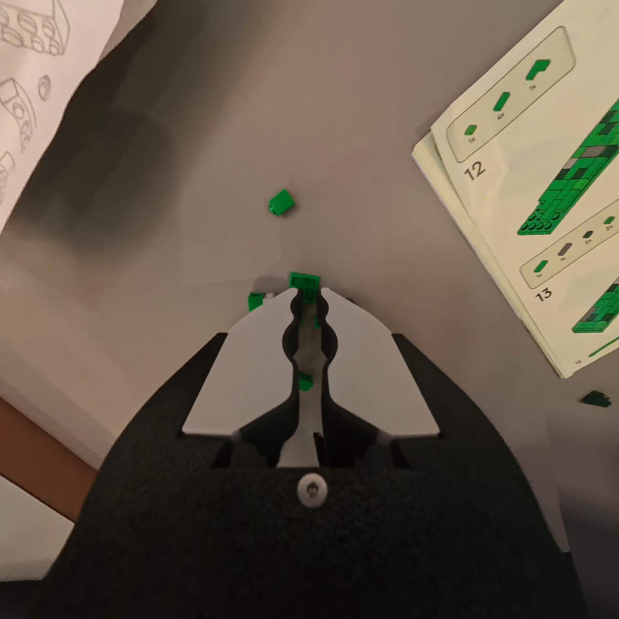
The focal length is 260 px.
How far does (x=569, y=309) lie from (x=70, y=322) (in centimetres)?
29.2

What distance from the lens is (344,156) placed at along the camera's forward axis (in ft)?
0.396

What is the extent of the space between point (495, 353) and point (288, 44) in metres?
0.194

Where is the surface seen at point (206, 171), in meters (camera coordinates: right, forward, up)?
(-0.049, 0.122, 0.065)

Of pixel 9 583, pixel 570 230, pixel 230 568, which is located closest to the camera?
pixel 230 568

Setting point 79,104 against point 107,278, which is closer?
point 79,104

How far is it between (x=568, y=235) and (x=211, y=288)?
0.192 m

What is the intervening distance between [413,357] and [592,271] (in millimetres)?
140

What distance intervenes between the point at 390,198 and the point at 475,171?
1.58 inches

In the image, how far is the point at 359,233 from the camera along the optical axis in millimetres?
135

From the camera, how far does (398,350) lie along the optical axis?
0.292ft

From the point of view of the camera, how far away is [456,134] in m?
0.116

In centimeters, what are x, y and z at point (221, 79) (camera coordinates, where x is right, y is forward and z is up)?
(-3.7, 10.8, 9.6)

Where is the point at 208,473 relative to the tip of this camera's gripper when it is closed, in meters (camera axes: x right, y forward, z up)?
(-0.020, -0.092, -0.042)

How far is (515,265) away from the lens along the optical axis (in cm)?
14.1

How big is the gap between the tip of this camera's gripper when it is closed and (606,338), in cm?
18.6

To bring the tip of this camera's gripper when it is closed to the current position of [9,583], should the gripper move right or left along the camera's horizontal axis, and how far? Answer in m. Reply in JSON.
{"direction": "left", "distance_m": 0.236}

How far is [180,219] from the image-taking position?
13.0cm

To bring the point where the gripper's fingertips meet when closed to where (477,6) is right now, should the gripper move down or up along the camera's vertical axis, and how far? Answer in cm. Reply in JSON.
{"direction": "up", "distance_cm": 10.9}

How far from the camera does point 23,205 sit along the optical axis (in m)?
0.126

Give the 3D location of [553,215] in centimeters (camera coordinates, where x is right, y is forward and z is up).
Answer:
(12.4, 13.2, 4.7)

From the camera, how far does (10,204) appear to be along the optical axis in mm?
87

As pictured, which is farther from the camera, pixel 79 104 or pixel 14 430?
pixel 14 430

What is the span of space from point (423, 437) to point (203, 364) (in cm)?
6.5

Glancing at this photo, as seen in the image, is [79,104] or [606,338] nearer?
[79,104]

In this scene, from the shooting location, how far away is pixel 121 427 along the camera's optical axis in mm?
184

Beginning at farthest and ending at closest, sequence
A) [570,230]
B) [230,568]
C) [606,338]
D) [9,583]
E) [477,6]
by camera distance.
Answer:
[9,583] > [606,338] > [570,230] > [477,6] > [230,568]
